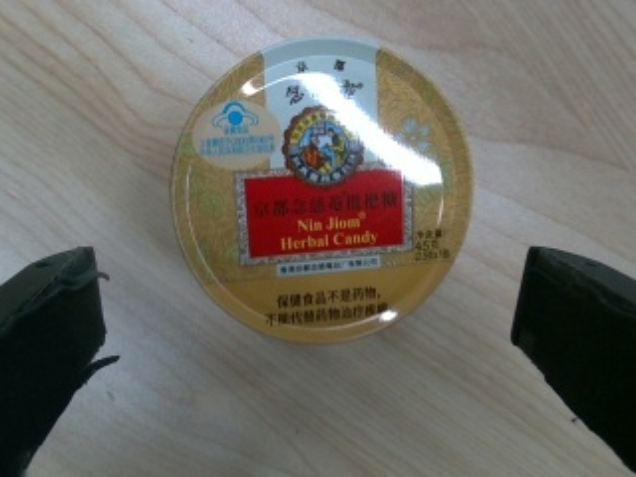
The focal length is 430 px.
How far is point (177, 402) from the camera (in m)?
0.13
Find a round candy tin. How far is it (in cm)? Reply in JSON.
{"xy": [322, 165], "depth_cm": 9.5}
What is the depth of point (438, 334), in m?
0.13
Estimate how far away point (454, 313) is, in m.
0.13
